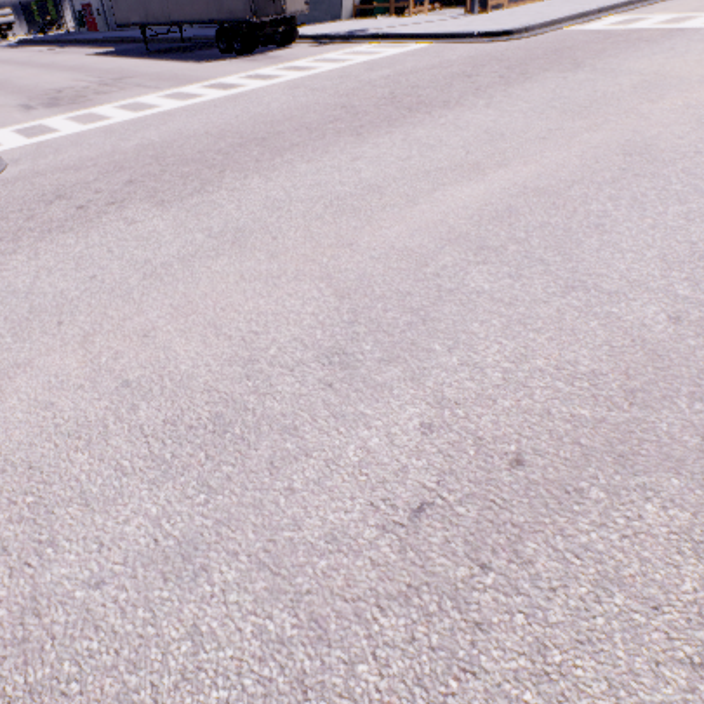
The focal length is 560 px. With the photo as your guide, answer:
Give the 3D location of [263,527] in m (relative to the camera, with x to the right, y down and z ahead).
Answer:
(-0.50, 0.96, 3.04)

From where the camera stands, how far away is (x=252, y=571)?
282cm

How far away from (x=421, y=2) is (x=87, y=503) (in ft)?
111

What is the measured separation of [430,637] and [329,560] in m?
0.58

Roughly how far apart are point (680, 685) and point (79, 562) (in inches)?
109

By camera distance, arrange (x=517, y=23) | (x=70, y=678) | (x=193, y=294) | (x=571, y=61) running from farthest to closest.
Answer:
(x=517, y=23)
(x=571, y=61)
(x=193, y=294)
(x=70, y=678)

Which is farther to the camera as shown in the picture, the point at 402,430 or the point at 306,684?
the point at 402,430

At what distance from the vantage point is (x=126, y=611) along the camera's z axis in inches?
104

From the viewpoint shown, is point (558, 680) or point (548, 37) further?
point (548, 37)

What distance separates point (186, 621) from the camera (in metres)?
2.60

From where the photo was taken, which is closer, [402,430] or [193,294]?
[402,430]

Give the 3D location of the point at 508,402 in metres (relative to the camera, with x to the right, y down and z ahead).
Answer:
(0.99, 0.33, 3.85)

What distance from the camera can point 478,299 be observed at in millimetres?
4954

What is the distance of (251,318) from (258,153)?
556cm

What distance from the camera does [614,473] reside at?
3.33 metres

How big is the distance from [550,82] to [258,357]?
35.3ft

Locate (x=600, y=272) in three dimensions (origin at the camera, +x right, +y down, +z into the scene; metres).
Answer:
(2.14, -0.71, 5.26)

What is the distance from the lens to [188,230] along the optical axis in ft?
22.0

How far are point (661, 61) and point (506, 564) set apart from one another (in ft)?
45.0

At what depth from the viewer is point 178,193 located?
791cm

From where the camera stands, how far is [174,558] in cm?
287

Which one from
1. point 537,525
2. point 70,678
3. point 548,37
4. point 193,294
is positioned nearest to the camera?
point 70,678

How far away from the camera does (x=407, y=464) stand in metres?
3.40
